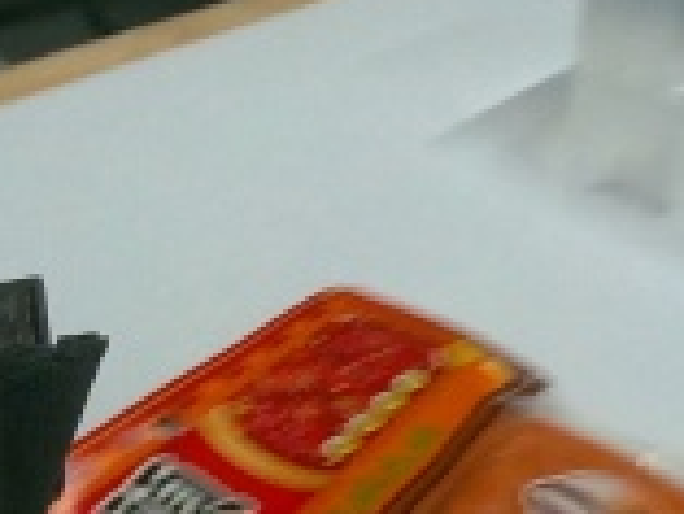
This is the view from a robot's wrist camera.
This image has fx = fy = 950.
Prompt: Which is closest to the camera between pixel (646, 276) and pixel (324, 137)? Reply in plain English.
Response: Pixel (646, 276) is nearer.

Prompt: Camera-wise, pixel (490, 476) or pixel (376, 267), which is closer? Reply in plain English.
Response: Pixel (490, 476) is nearer.

Prompt: How far is pixel (220, 328) from me, looking through this camera? Reply in plain English.
Response: That's 31.9 cm.

Prompt: If I'm looking through this camera, how far away is pixel (50, 206)? Reply in plain English.
Response: About 37.1 cm from the camera.

Prompt: From pixel (315, 468), how far is pixel (646, 276)? Reply in plain English.
Response: It comes to 17.2 cm.

Prompt: How far off is pixel (315, 468) from whoever took this picture? Reply in plain English.
Response: 25.7 cm or so.

